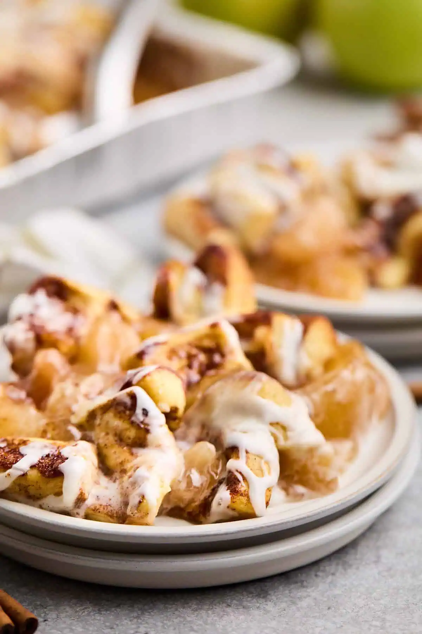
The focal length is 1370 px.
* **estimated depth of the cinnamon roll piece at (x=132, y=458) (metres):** 0.50
